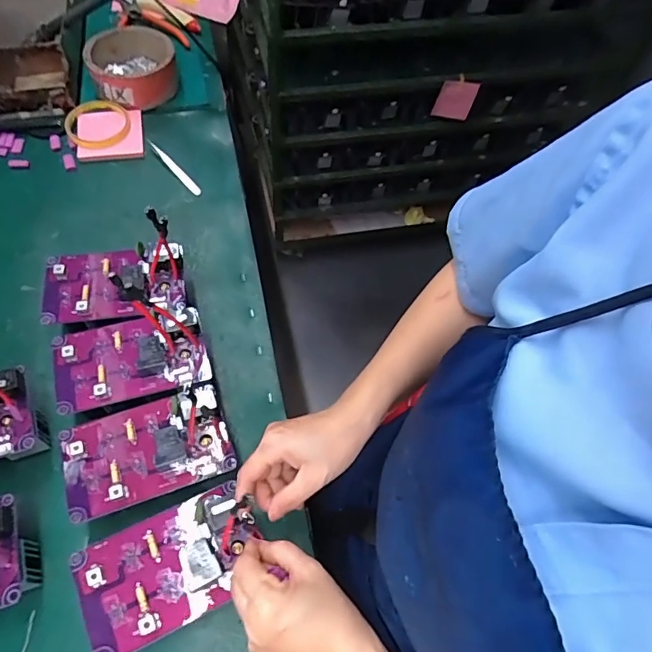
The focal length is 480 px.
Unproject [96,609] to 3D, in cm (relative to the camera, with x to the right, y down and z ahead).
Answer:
(-17.2, 21.2, 34.5)

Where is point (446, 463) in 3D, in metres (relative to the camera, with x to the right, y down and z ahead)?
(0.060, 0.069, 0.241)

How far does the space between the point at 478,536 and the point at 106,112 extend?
0.713 meters

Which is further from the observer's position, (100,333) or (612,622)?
(100,333)

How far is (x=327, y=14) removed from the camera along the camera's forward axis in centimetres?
92.9

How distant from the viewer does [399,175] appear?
4.402 ft

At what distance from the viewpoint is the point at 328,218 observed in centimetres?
139.8

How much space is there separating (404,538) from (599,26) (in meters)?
1.300

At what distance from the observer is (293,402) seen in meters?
1.423

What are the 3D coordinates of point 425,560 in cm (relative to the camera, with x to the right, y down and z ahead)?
(5.3, 12.5, 25.2)

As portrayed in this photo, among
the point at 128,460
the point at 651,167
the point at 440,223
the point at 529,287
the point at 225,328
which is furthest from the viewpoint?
the point at 440,223

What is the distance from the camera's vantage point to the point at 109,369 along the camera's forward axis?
441 mm

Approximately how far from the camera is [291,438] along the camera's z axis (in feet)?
1.148

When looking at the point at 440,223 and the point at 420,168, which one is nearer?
the point at 420,168

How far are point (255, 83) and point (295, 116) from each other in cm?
24.5

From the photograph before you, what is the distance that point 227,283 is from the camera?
1.874ft

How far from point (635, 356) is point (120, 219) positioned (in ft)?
1.888

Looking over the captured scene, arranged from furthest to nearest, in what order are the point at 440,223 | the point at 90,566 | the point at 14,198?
the point at 440,223 → the point at 14,198 → the point at 90,566

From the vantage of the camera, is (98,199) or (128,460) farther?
(98,199)

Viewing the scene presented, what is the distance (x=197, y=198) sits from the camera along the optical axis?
63.2 centimetres

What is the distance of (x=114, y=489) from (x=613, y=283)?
0.374m

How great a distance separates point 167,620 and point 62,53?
2.319 feet

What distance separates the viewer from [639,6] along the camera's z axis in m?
1.127
